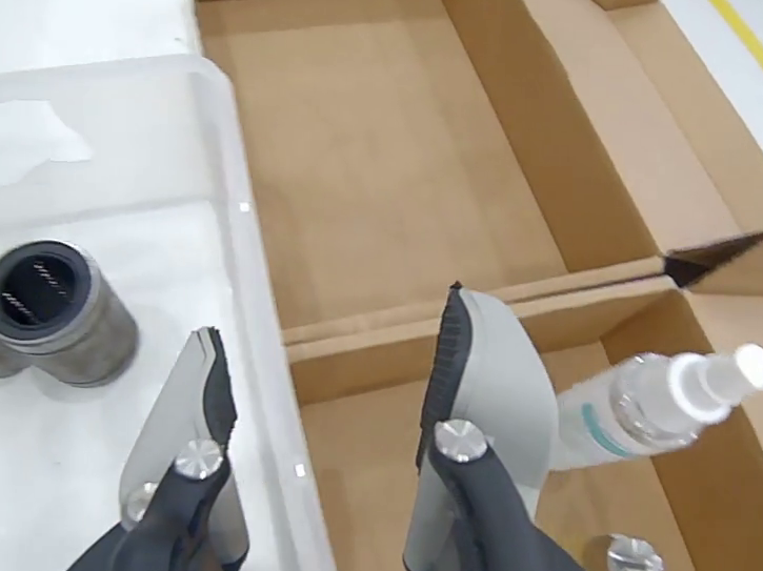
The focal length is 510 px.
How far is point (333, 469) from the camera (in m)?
0.27
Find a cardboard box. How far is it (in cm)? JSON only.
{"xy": [461, 95], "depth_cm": 37.5}
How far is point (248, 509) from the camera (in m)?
0.26
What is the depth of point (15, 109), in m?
0.23
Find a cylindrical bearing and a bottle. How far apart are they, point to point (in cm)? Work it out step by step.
Cylindrical bearing: pixel (87, 345), depth ≈ 22.8 cm
Bottle: pixel (653, 403), depth ≈ 18.7 cm
Difference in the image plane ≈ 23.5 cm
Depth difference = 22.8 - 18.7 = 4.1 cm
Distance = √(difference in the image plane² + depth difference²) = √(23.5² + 4.1²) = 23.9 cm
